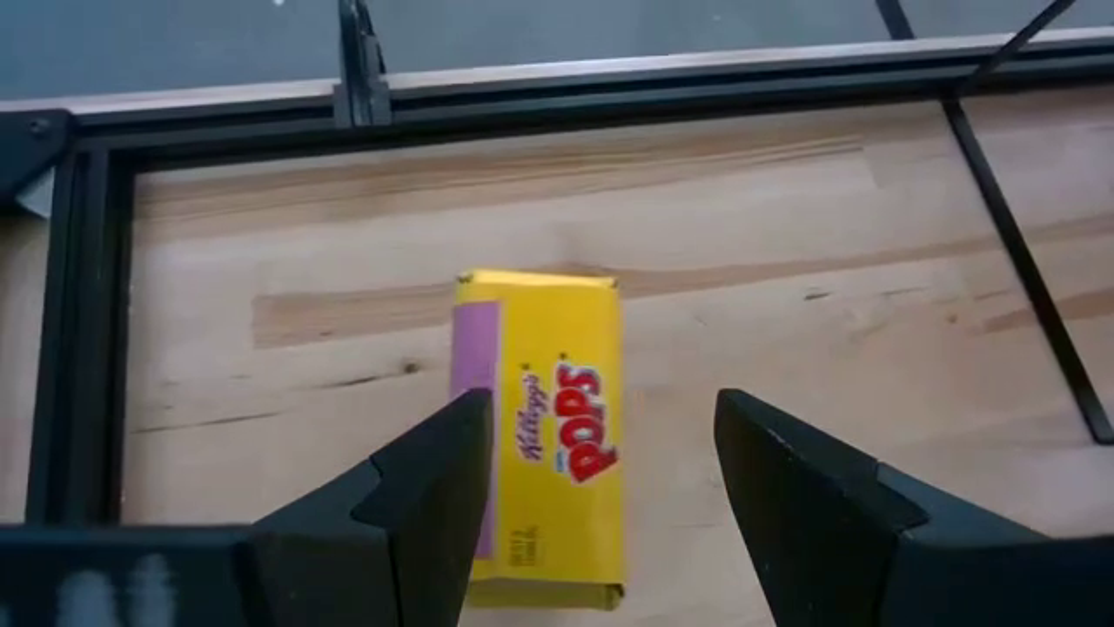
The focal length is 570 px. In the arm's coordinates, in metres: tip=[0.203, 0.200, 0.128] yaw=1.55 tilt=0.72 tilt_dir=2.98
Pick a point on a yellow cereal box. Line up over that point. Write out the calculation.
Yellow cereal box: pixel (535, 321)
Going straight down, the gripper lands at: (598, 431)
Offset right in the image ≈ -0.014 m
Offset up in the image ≈ 0.025 m
Image right, in the arm's axes = (cos(yaw), sin(yaw)) = (cos(1.55), sin(1.55)) = (0.021, 1.000)
Image up, in the arm's axes = (-sin(yaw), cos(yaw)) = (-1.000, 0.021)
Move = offset right × image right + offset up × image up = -0.014 × (0.021, 1.000) + 0.025 × (-1.000, 0.021) = (-0.025, -0.013) m
Goal = tip + move = (0.203, 0.200) + (-0.025, -0.013) = (0.178, 0.187) m
Length of the move = √((-0.025)² + (-0.013)²) = 0.028 m
Lined up to begin with (within 0.02 m)? 0.028 ≥ 0.02, so no
